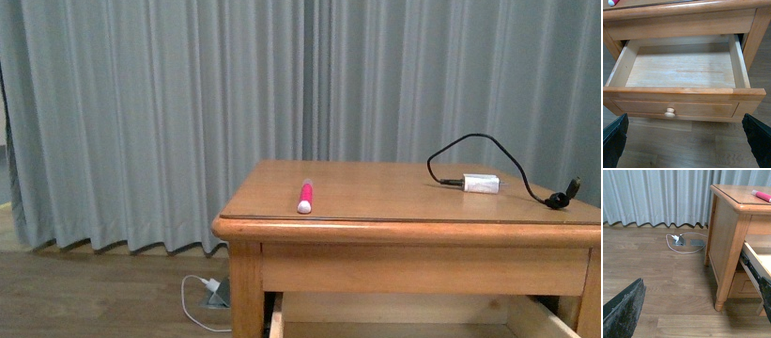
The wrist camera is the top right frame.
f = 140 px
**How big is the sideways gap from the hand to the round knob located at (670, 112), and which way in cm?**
left 1.1

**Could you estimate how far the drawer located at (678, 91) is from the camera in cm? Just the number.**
28.3

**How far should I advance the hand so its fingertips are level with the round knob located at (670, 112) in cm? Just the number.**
18.3

